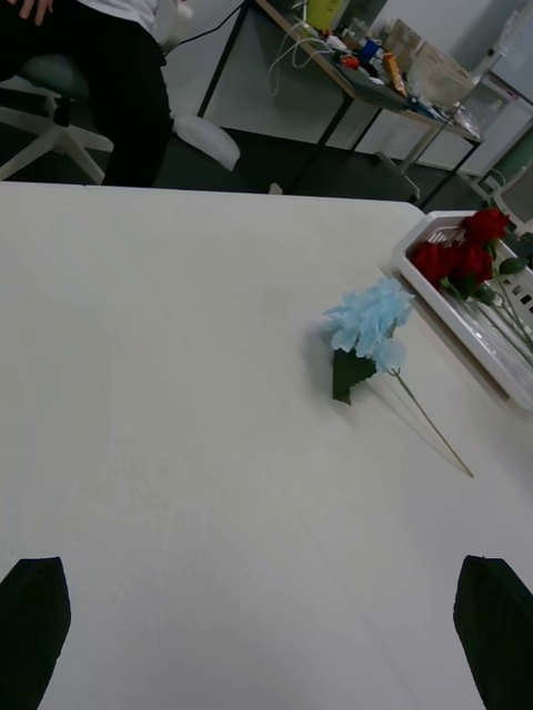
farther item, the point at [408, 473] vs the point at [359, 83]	the point at [359, 83]
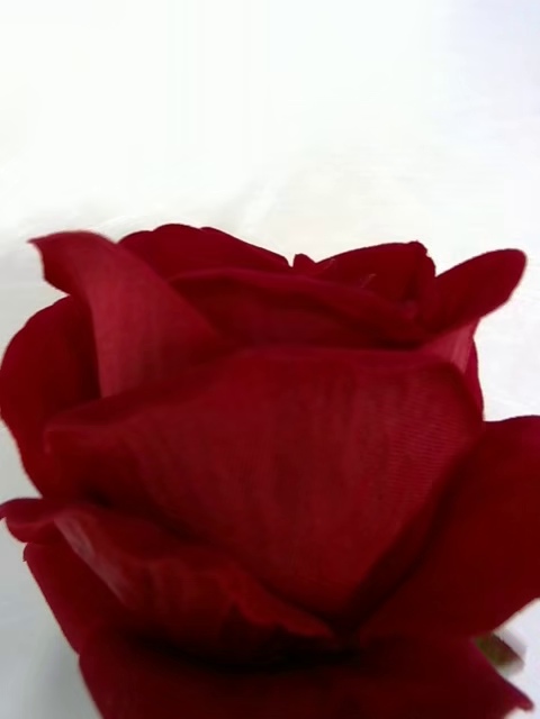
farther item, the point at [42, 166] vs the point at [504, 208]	the point at [504, 208]
